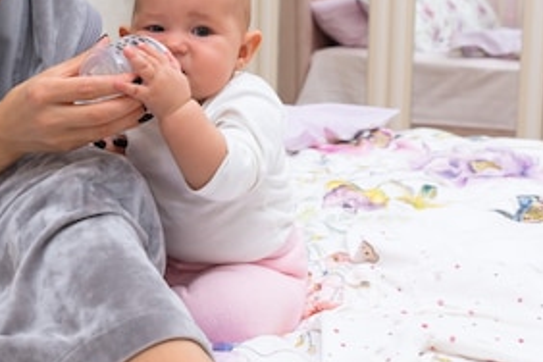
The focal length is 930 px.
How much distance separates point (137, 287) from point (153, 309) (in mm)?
25

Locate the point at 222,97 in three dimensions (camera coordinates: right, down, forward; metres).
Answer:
(-0.06, -0.10, 1.06)

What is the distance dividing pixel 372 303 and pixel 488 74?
2039 millimetres

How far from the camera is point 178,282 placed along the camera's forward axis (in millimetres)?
1058

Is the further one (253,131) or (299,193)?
(299,193)

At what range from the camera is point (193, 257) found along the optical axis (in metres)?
1.05

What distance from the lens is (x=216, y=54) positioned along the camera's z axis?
42.1 inches

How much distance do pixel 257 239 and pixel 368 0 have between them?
2163mm

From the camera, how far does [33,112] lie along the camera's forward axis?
849mm

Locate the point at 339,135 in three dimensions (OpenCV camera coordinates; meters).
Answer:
(0.14, -0.09, 1.94)

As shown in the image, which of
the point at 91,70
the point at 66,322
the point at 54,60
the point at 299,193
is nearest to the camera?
the point at 66,322

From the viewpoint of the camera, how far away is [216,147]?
3.02 feet

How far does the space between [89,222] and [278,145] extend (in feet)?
0.96

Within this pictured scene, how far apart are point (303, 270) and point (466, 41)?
206 centimetres

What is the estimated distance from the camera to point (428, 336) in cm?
98

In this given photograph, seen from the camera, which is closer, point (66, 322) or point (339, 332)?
point (66, 322)

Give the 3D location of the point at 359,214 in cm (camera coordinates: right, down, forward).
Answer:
(13, 5, 143)

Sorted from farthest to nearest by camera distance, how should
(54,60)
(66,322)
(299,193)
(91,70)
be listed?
(299,193)
(54,60)
(91,70)
(66,322)

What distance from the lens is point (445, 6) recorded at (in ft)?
9.90

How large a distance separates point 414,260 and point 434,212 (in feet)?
0.91

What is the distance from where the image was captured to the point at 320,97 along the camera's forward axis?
3.16 meters

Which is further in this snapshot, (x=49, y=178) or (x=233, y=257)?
(x=233, y=257)

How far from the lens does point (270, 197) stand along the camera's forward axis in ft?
3.46
